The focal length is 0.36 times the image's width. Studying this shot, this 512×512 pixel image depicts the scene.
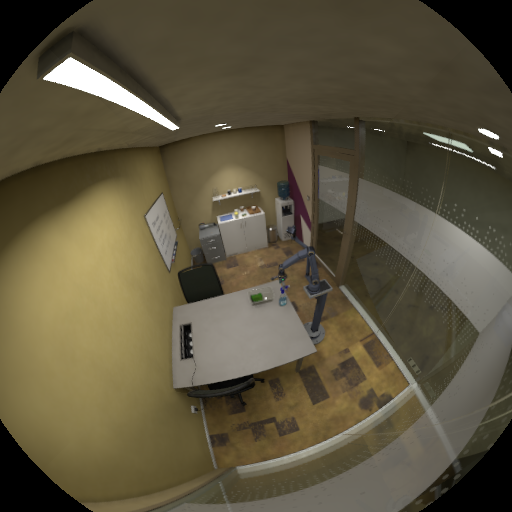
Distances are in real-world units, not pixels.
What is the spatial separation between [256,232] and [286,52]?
3.56 m

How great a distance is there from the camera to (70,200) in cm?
61.3

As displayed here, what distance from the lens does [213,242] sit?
11.766ft

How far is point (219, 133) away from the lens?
9.413 feet

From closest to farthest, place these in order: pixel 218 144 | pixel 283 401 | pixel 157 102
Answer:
pixel 157 102, pixel 283 401, pixel 218 144

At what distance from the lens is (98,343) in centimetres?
64.1

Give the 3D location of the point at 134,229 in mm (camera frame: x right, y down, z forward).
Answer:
(-1164, -254, 1474)

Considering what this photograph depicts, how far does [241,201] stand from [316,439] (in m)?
4.19

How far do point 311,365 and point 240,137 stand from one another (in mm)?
3947

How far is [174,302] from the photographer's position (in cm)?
213.7

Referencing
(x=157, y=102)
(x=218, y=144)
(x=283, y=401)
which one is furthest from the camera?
(x=218, y=144)

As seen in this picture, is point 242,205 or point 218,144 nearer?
point 218,144

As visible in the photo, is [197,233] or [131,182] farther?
[197,233]

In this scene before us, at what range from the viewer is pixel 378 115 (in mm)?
1040

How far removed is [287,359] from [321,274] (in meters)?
2.13

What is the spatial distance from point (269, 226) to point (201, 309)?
2.67m

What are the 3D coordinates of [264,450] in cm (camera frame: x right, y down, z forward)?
(9.0, 205.9, 114.3)

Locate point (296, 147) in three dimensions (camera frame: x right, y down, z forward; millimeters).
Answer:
(753, -2018, 2935)

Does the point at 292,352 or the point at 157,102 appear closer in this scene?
the point at 157,102

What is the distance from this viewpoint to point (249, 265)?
3.70 meters

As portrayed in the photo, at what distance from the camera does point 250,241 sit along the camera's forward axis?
390.5cm

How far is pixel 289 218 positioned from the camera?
3948mm

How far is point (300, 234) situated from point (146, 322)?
3469 mm
